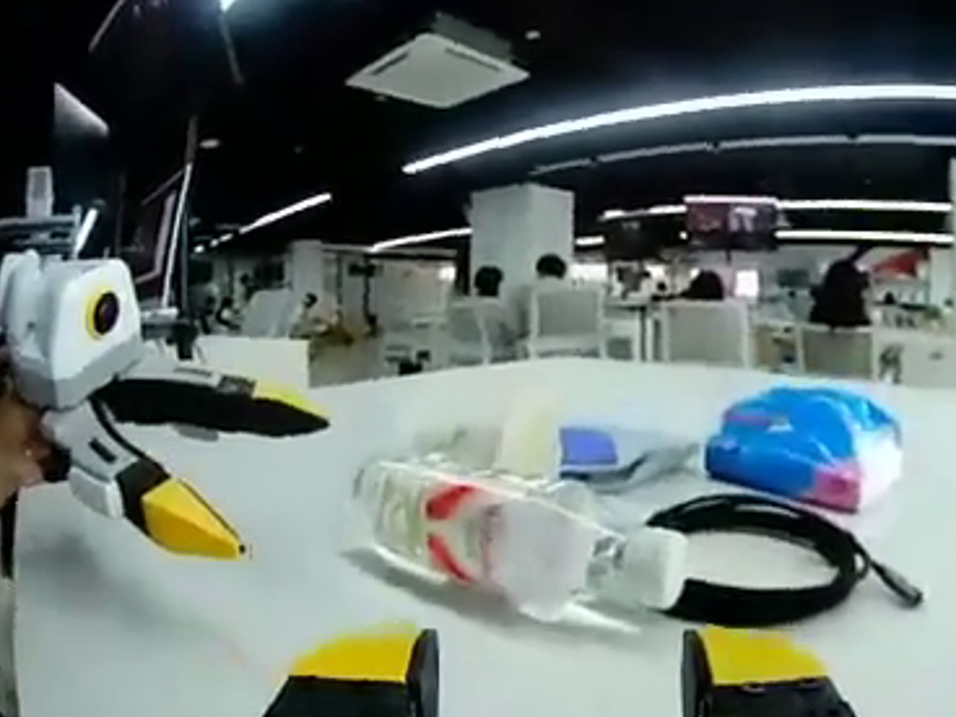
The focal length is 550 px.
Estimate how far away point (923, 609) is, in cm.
20.6
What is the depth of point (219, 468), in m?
0.43
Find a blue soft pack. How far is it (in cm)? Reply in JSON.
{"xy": [819, 445], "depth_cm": 36.0}
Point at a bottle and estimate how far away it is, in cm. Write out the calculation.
Location: (513, 536)
Edges: (506, 599), (529, 479)
Apparent size = sqrt((529 - 506)^2 + (599 - 479)^2) = 122 px
Real size ≈ 5.6 cm
Distance from the camera = focal length * real size / apparent size = 550 * 5.6 / 122 = 25.2 cm
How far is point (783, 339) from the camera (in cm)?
282.8
